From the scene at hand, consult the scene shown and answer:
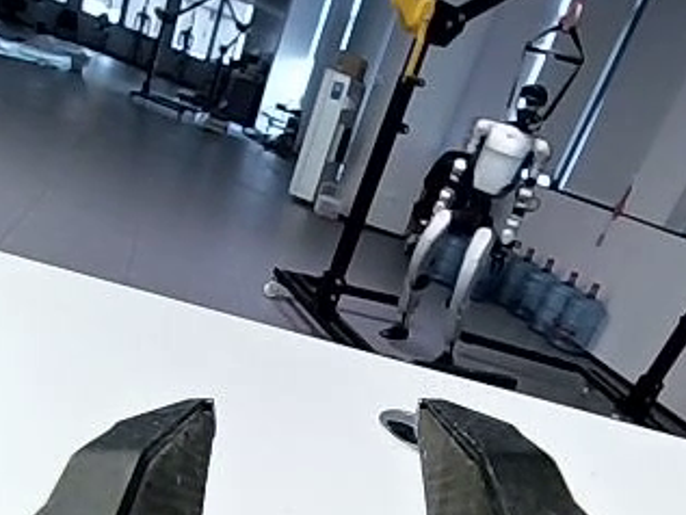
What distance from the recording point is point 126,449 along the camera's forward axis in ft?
0.236

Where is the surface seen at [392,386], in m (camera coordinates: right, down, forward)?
(0.037, 0.096, 0.480)

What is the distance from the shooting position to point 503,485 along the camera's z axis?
0.068 metres

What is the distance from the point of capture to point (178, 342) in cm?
42.0

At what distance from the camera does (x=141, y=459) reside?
7.0 cm

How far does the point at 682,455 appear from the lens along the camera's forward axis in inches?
22.29

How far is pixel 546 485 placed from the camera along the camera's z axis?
68 mm

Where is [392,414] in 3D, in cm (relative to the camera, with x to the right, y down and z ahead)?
(3.3, 10.5, 42.7)

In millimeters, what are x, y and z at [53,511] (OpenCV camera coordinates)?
(-29, 26, 63)

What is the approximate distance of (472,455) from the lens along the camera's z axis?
74 mm

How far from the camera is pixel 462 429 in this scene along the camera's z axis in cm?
8.4

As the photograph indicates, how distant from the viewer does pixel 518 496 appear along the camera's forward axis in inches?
2.61
